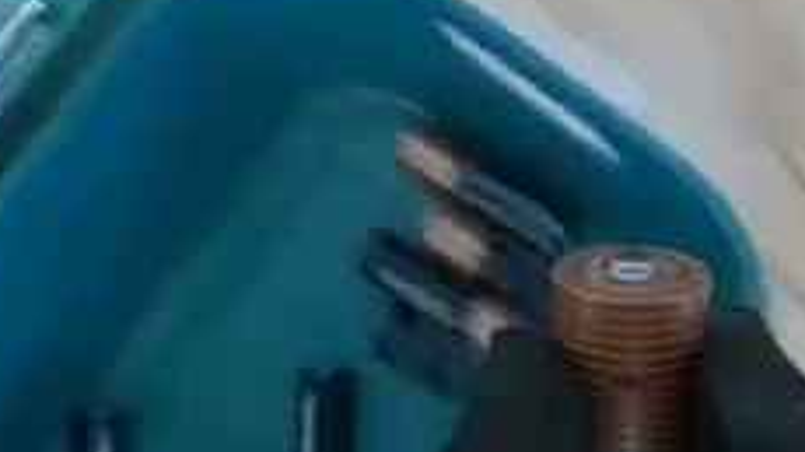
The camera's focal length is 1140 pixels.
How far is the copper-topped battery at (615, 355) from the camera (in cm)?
9.0
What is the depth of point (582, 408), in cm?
8.7
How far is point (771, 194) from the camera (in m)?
0.290
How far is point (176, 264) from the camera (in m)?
0.296
